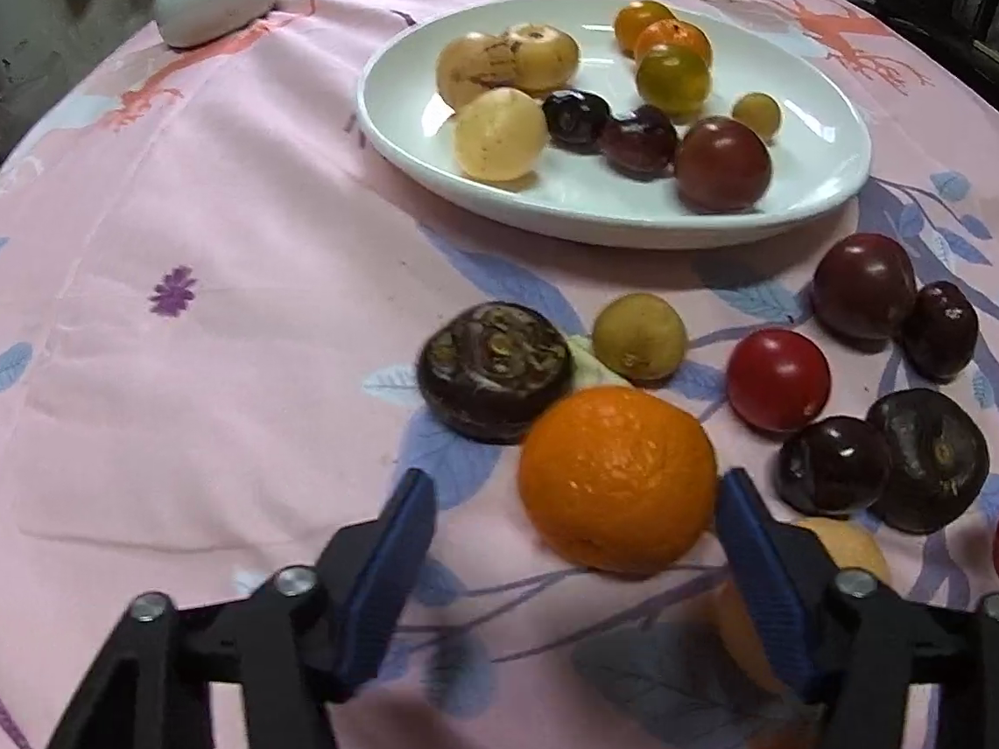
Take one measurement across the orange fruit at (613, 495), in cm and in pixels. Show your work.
True span ≈ 4.1 cm
Edges: (600, 569), (634, 389)
Apparent span = √((634 - 600)² + (569 - 389)²) = 183 px
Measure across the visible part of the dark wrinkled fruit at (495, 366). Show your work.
True span ≈ 4.1 cm
Edges: (442, 421), (544, 318)
Apparent span = √((544 - 442)² + (421 - 318)²) = 145 px
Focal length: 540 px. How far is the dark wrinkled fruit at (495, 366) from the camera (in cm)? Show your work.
Depth = focal length × true span / apparent span = 540 × 4.1 / 145 = 15.3 cm
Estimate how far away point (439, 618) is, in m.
0.118
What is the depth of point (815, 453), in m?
0.127
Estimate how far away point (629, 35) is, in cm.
29.8
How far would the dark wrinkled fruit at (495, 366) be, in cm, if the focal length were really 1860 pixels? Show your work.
Depth = focal length × true span / apparent span = 1860 × 4.1 / 145 = 52.6 cm
